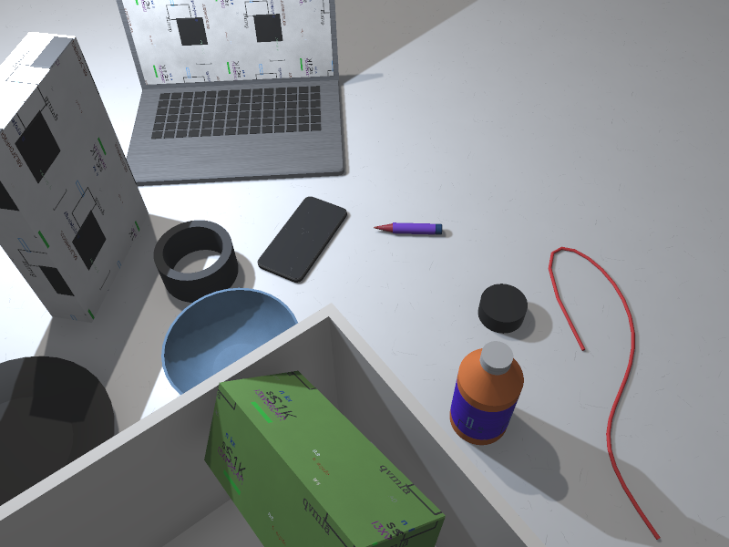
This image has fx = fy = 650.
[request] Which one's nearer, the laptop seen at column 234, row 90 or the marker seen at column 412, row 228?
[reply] the marker
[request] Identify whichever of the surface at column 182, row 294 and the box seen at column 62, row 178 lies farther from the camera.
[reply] the surface at column 182, row 294
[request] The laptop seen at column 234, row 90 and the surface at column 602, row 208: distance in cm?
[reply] around 61 cm
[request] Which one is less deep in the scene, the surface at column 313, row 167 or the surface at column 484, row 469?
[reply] the surface at column 484, row 469
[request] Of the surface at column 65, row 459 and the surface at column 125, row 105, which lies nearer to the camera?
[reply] the surface at column 65, row 459
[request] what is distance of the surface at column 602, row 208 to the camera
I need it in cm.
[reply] around 92 cm
